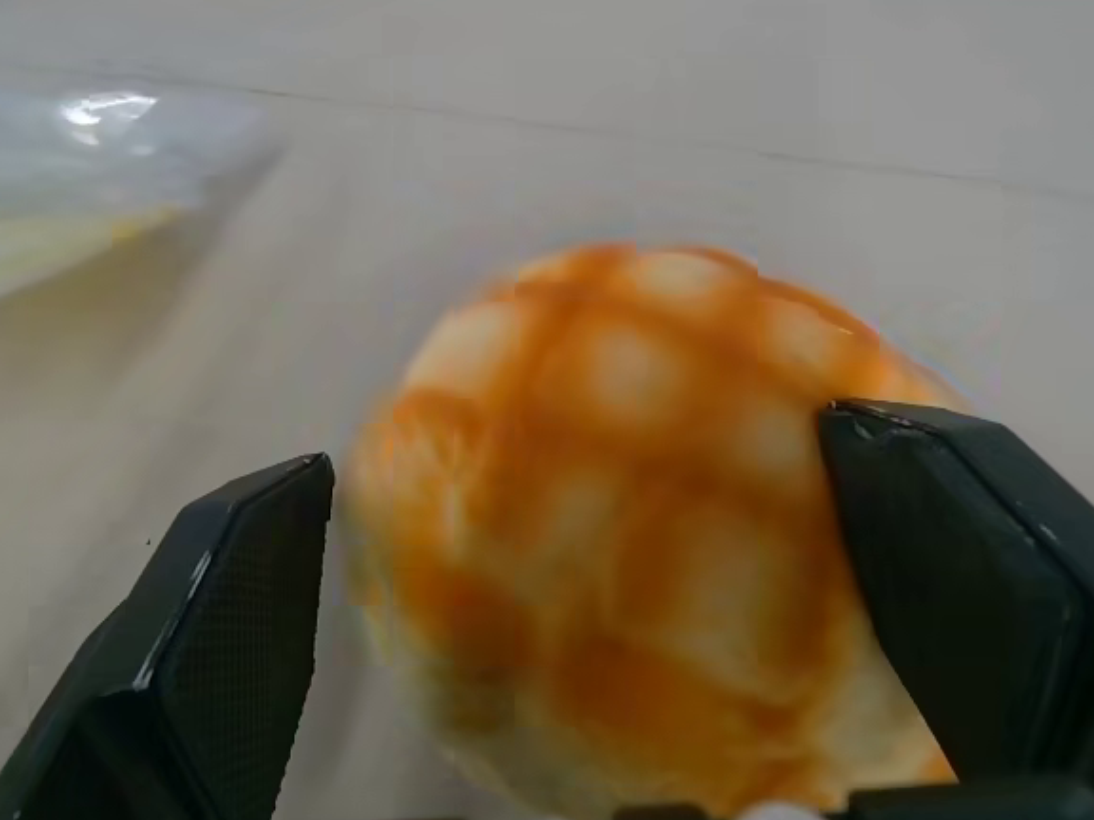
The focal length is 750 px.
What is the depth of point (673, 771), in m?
0.08
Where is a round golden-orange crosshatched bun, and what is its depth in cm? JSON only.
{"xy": [639, 526], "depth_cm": 8.2}
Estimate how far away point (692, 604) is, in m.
0.08
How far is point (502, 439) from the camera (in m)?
0.09
